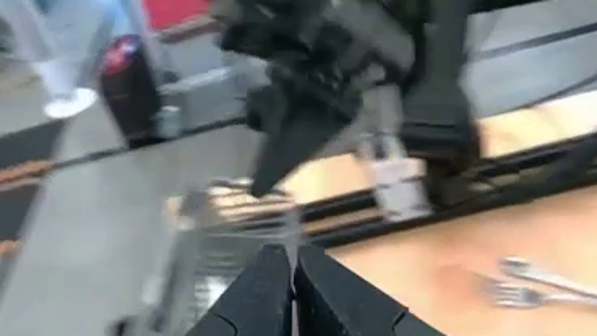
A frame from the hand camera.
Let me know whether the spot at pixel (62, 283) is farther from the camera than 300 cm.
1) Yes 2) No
2
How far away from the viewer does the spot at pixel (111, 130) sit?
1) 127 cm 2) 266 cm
2
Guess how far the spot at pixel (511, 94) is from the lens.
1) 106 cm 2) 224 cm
2
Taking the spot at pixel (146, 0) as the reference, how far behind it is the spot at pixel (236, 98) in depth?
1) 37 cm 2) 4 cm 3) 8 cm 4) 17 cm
1
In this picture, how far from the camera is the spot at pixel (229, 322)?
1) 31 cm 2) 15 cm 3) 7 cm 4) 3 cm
3
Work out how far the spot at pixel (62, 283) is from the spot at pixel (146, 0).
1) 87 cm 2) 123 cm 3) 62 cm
2
